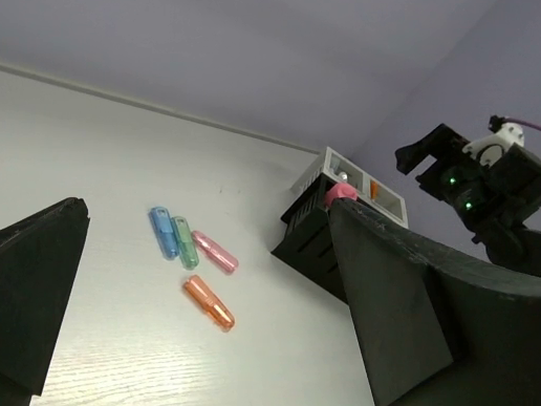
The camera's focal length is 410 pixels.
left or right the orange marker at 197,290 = Left
